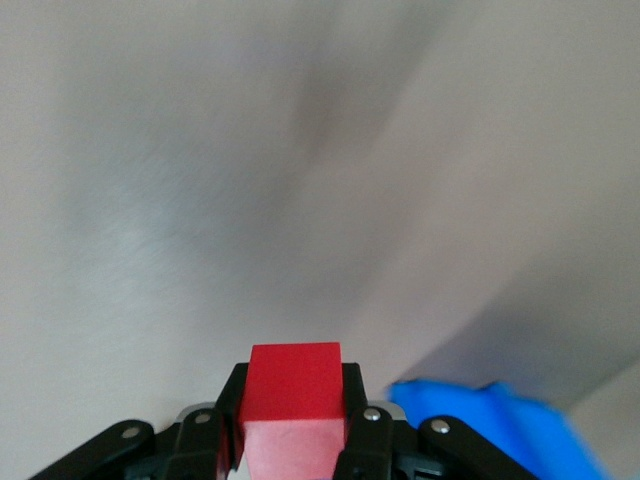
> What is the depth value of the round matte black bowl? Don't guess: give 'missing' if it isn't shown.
missing
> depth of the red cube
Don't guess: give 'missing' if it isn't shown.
approx. 13.4 centimeters
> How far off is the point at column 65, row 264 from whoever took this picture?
approx. 25.6 centimeters
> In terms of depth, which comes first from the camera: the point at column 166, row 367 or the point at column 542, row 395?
the point at column 166, row 367
